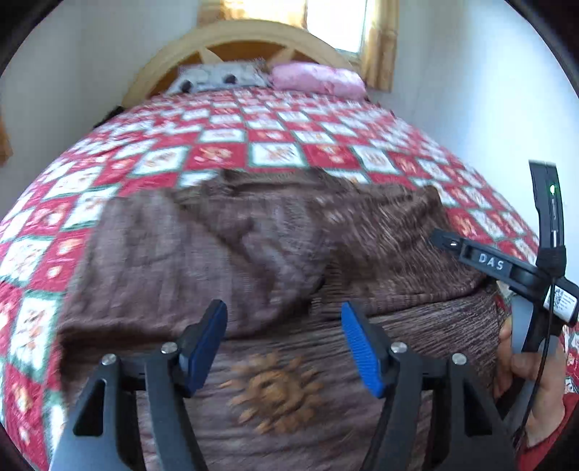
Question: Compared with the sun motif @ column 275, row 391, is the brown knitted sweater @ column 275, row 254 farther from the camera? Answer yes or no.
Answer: yes

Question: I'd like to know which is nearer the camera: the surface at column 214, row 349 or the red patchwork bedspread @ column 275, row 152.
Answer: surface at column 214, row 349

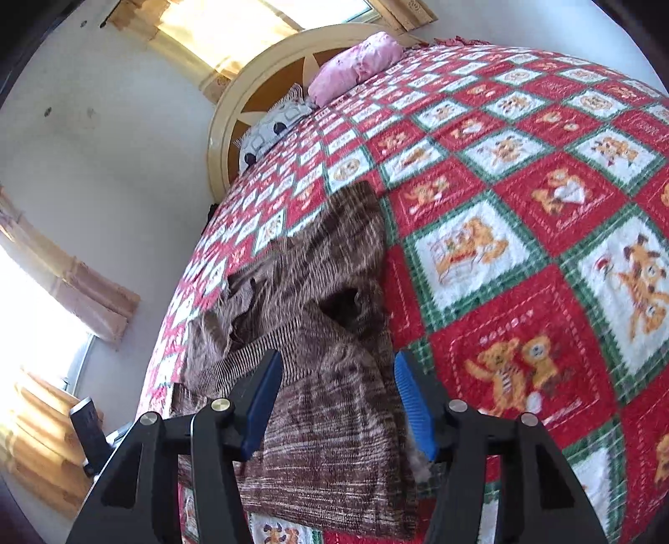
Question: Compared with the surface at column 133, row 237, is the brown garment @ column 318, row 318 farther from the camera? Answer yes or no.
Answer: no

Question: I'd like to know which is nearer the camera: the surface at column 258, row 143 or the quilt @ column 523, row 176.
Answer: quilt @ column 523, row 176

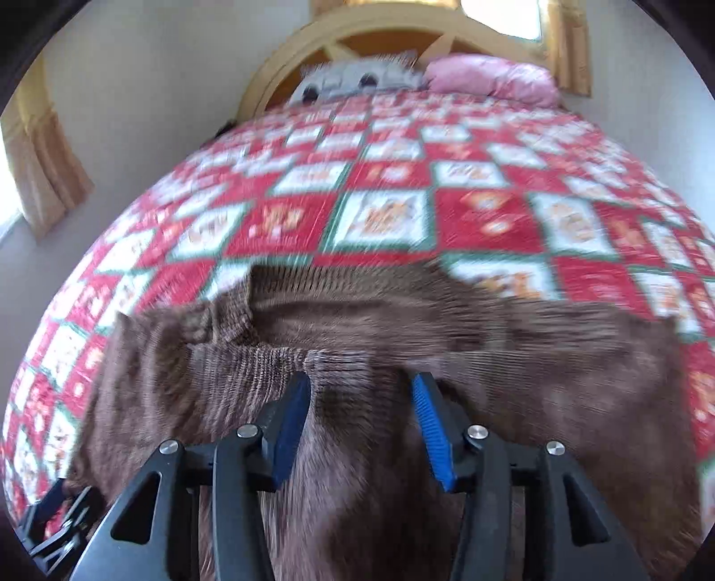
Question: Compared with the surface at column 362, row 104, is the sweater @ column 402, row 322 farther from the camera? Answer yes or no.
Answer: no

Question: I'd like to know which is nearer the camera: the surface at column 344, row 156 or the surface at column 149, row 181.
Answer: surface at column 344, row 156

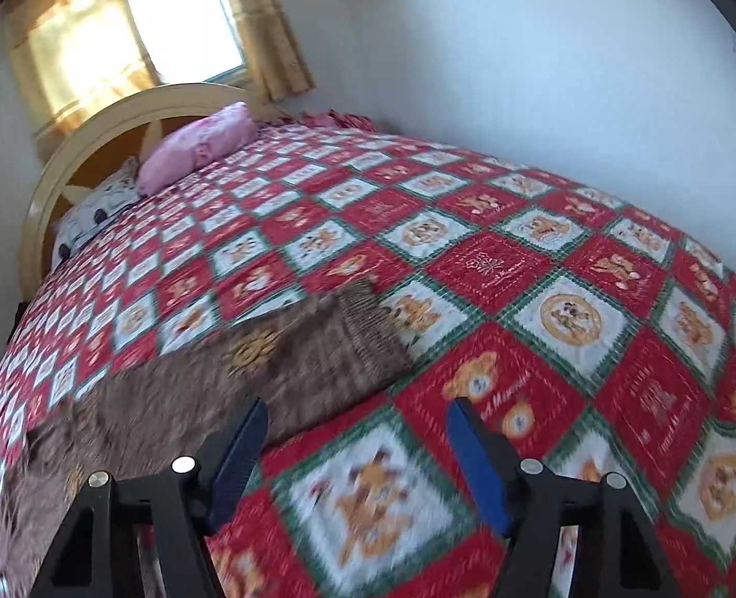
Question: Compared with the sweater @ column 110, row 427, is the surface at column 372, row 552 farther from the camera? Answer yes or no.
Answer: no

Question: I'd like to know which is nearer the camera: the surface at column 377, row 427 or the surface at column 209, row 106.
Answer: surface at column 377, row 427

